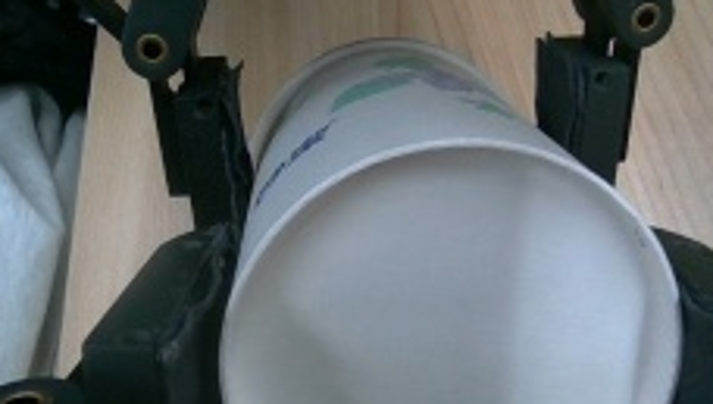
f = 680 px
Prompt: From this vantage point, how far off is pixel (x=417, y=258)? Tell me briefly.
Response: I'd estimate 71 mm.

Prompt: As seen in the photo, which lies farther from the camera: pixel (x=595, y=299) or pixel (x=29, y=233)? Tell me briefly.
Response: Pixel (x=29, y=233) is further.

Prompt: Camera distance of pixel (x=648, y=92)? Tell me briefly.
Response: About 209 mm from the camera.

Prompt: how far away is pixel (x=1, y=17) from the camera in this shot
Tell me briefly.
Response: 280 mm or so.

